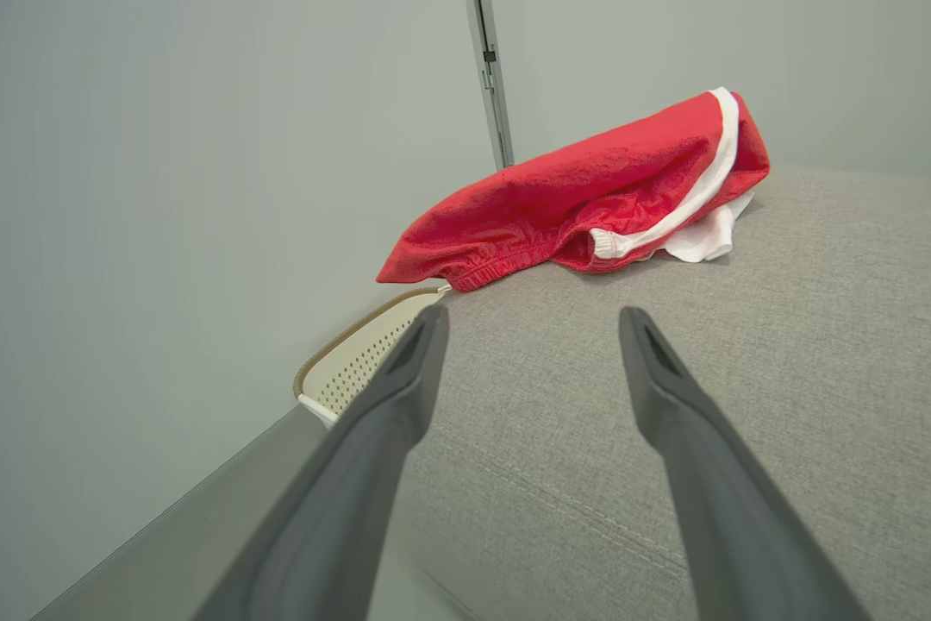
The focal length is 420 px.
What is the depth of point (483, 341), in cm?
31.4
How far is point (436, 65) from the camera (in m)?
0.761
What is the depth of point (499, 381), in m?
0.283
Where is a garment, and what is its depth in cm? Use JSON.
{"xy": [584, 208], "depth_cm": 35.7}
